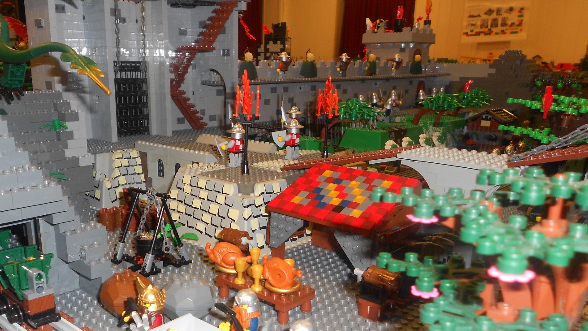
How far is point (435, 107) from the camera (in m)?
0.92
